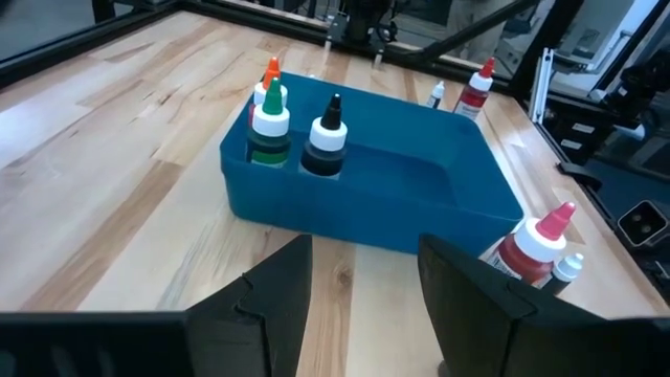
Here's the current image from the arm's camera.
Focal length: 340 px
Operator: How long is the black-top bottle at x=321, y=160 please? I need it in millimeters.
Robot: 59 millimeters end to end.
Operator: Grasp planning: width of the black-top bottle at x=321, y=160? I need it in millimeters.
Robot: Probably around 27 millimeters.
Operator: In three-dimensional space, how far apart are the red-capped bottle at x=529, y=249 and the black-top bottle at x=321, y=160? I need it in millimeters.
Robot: That's roughly 154 millimeters.
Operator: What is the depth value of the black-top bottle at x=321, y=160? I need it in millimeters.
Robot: It's 258 millimeters away.
